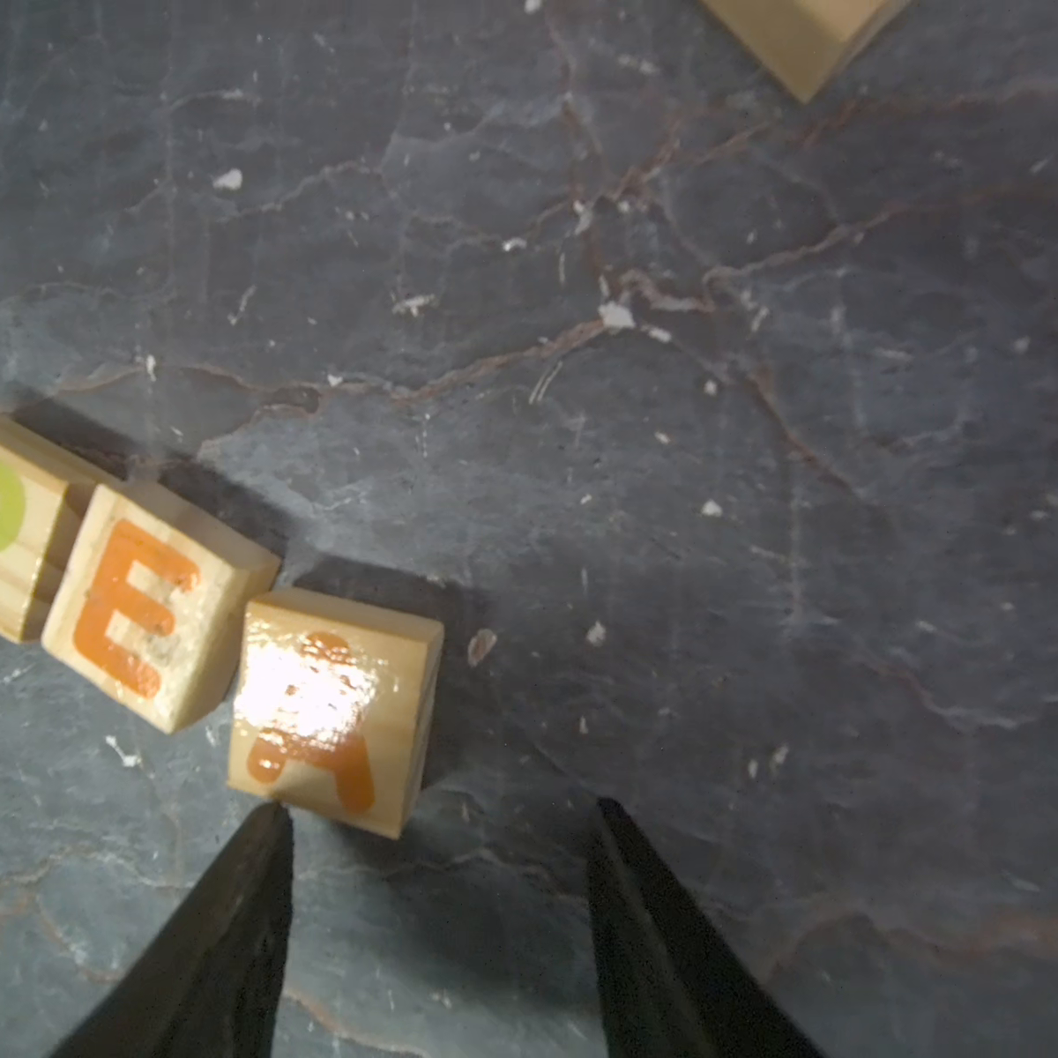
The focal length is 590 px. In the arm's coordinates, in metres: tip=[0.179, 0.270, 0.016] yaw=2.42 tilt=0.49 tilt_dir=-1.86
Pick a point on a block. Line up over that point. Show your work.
Block: at (332, 711)
Going straight down, the gripper lands at: (456, 821)
Gap right in the picture ~ -0.016 m
Gap up in the picture ~ 0.022 m
Picture right, in the arm's axes = (cos(yaw), sin(yaw)) = (cos(2.42), sin(2.42)) = (-0.751, 0.661)
Picture up, in the arm's axes = (-sin(yaw), cos(yaw)) = (-0.661, -0.751)
Move = gap right * picture right + gap up * picture up = -0.016 * (-0.751, 0.661) + 0.022 * (-0.661, -0.751) = (-0.003, -0.027) m
Target = tip + move = (0.179, 0.270) + (-0.003, -0.027) = (0.176, 0.243) m
Length of the move = sqrt((-0.003)**2 + (-0.027)**2) = 0.027 m
Lined up already (within 0.02 m)? 0.027 >= 0.02, so no
